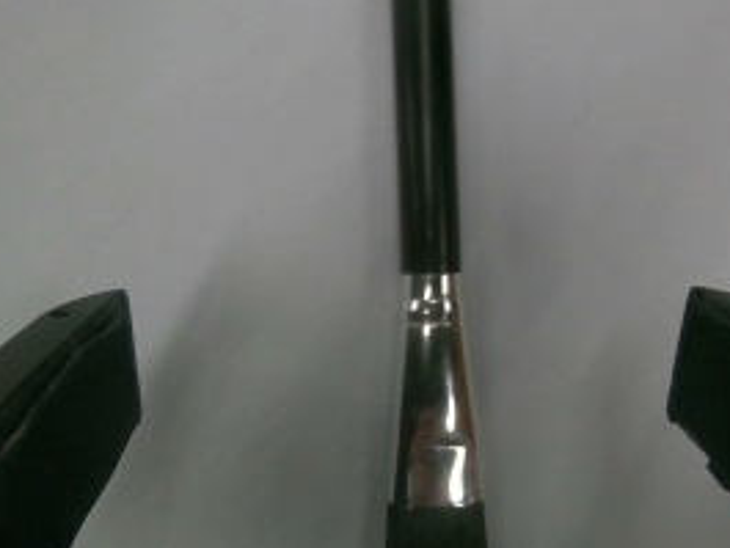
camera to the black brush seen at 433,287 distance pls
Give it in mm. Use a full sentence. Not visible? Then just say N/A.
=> The black brush seen at 433,287 lies at roughly 118 mm from the camera.
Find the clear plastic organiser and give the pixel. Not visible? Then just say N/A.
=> N/A
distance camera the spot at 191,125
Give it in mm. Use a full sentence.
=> Seen from the camera, the spot at 191,125 lies at a depth of 122 mm.
